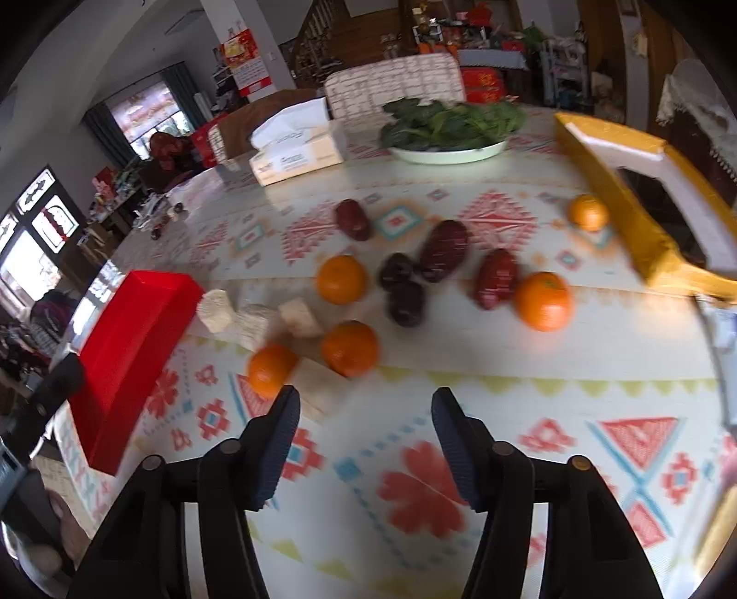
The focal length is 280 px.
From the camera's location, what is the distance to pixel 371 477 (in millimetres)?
134

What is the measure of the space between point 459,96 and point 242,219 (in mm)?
726

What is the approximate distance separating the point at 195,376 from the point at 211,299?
0.070 metres

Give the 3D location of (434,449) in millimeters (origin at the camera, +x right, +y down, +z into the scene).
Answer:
(37, 69, 134)

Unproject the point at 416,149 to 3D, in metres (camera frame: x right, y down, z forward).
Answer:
(0.063, -0.205, 0.295)

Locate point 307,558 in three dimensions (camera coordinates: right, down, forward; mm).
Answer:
(-32, 132, 111)

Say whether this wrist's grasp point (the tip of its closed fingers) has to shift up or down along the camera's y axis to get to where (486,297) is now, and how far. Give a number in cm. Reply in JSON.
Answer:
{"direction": "up", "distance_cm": 4.9}

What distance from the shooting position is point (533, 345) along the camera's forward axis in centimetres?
14.8

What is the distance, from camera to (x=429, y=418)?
14.4cm

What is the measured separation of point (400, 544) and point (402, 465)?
0.045 meters

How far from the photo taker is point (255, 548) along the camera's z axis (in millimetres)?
119

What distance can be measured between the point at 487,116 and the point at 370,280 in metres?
0.259

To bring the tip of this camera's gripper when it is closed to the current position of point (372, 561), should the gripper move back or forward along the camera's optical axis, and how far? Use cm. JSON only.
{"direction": "back", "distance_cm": 2.5}

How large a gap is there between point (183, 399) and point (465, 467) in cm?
22.9

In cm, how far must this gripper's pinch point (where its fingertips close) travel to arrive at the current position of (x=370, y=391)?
3.5

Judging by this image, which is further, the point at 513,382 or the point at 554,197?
the point at 554,197

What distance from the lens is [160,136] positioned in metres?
2.274

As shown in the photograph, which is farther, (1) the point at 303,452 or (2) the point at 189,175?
(2) the point at 189,175

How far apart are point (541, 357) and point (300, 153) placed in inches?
15.43

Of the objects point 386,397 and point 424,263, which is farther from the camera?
point 424,263

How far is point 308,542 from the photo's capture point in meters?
0.118

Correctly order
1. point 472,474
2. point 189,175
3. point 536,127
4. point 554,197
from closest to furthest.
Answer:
point 472,474 → point 554,197 → point 536,127 → point 189,175

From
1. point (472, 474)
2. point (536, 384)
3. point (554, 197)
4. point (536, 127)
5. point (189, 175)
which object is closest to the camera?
point (472, 474)

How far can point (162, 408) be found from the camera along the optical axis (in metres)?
0.203

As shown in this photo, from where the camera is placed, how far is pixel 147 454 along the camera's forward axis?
0.177m

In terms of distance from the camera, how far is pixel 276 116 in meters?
0.342

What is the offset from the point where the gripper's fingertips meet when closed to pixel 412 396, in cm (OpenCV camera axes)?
(2.6, 0.8, 2.5)
